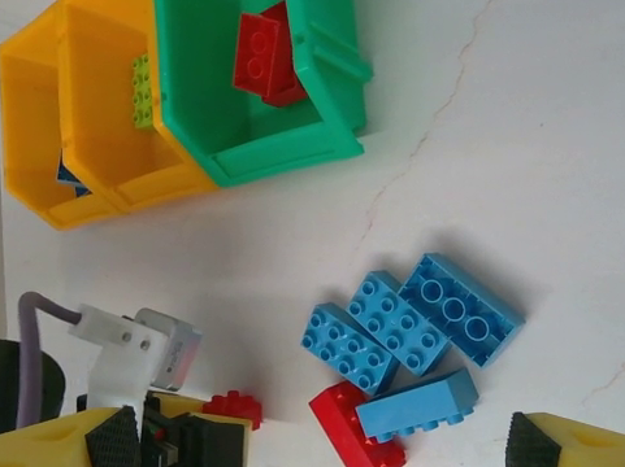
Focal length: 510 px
Scanning this photo from bottom to top, which of the red lego at (368, 459) or the blue lego at (386, 315) do you reach last?
A: the red lego
B: the blue lego
Answer: B: the blue lego
Which of the red lego at (368, 459) or the blue lego at (386, 315) has the larger y coordinate if y increases downward in the image?
A: the blue lego
B: the red lego
Answer: B: the red lego
